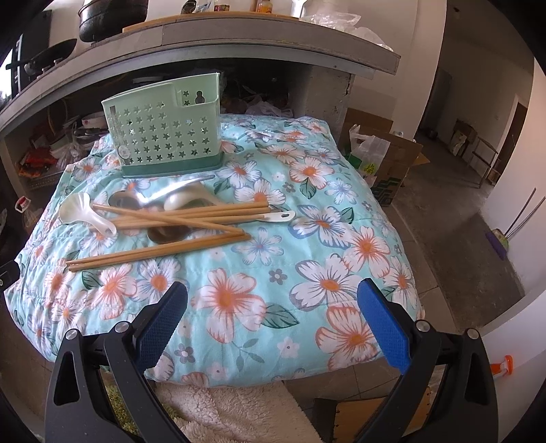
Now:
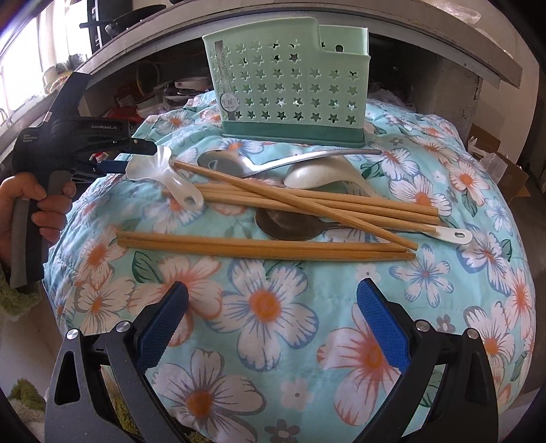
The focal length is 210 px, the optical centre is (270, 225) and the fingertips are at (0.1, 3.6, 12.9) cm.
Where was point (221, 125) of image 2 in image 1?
[121, 169]
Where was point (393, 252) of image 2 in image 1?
[234, 237]
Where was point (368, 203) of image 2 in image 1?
[215, 210]
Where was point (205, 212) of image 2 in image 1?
[119, 236]
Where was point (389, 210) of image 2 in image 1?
[230, 211]
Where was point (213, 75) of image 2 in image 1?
[111, 133]
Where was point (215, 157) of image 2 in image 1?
[120, 196]
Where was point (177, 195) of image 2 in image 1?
[99, 229]
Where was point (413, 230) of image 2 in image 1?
[250, 220]
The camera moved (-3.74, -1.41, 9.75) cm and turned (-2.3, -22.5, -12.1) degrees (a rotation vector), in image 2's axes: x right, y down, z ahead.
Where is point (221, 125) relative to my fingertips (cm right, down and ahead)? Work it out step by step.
In image 1: (121, 169)
Lens distortion: too large to triangulate
Depth ~ 26.9 cm
Right of the camera ~ -7.0 cm
Down from the camera ~ -14.1 cm
From the fingertips = (right, down, depth) - fingertips = (-7.0, -14.1, 26.9) - (0.1, 3.6, 12.9) = (-7.1, -17.7, 14.0) cm
Is that point where the fingertips would close? no
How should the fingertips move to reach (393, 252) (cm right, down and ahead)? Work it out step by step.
In image 1: (234, 237)
Lens distortion: too large to triangulate
Depth ~ 12.8 cm
Right of the camera ~ 8.6 cm
Down from the camera ~ 1.9 cm
From the fingertips = (right, down, depth) - fingertips = (8.6, 1.9, 12.8) - (0.1, 3.6, 12.9) = (8.5, -1.7, -0.1) cm
Is that point where the fingertips would close? no
